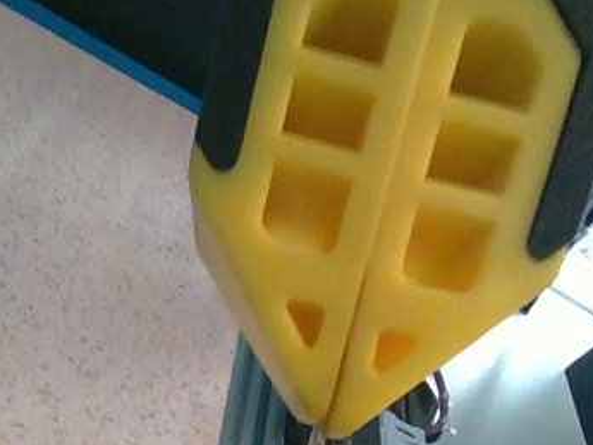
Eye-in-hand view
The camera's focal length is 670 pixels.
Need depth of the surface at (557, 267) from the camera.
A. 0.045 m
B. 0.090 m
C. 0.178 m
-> B
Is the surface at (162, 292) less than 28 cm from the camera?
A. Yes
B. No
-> B
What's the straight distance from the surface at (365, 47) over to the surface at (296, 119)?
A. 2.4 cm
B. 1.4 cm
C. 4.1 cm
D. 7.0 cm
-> B
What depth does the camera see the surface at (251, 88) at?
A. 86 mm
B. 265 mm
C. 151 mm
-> A
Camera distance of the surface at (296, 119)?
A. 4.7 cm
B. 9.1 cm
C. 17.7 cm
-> B
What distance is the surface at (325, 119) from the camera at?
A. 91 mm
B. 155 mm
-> A
